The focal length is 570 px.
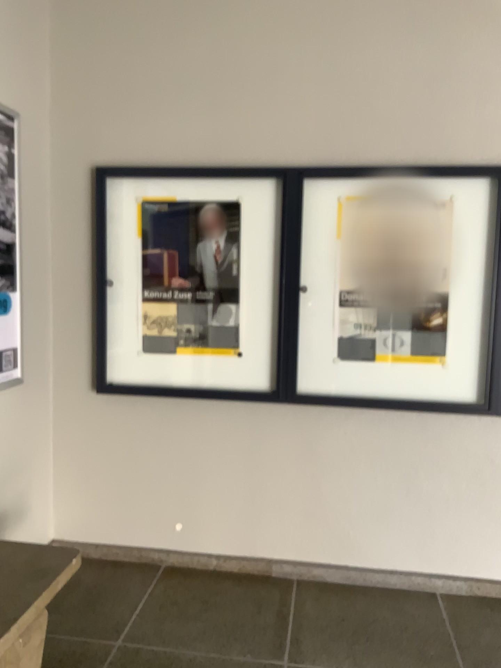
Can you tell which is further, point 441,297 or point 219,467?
point 219,467

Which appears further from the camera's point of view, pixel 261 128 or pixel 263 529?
pixel 263 529

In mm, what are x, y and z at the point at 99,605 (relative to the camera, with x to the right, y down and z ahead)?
(-673, 1207, 2498)

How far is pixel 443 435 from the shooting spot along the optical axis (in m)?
2.69

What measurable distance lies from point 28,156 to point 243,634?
92.4 inches

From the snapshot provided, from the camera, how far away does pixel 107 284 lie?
2811 mm

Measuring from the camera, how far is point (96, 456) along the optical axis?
2.94 meters

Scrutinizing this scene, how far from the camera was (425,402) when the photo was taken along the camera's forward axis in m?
2.68

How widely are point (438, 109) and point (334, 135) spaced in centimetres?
48

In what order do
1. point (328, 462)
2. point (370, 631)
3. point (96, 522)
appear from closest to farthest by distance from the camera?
1. point (370, 631)
2. point (328, 462)
3. point (96, 522)

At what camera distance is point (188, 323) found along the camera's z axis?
281 centimetres

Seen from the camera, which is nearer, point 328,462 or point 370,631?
point 370,631

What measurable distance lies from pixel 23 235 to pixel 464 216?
2.01 meters

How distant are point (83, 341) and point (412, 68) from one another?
2.04m

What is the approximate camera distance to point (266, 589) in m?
2.66

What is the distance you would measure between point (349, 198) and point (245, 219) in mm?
503

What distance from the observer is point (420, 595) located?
2.64 meters

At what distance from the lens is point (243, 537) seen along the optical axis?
9.44ft

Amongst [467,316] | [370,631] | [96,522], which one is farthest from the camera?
[96,522]

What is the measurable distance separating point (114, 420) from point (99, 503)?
0.46m

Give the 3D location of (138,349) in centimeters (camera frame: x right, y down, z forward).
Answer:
(-57, 9, 285)

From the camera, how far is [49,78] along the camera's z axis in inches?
110

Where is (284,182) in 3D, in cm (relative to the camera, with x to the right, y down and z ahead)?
(15, -70, 264)
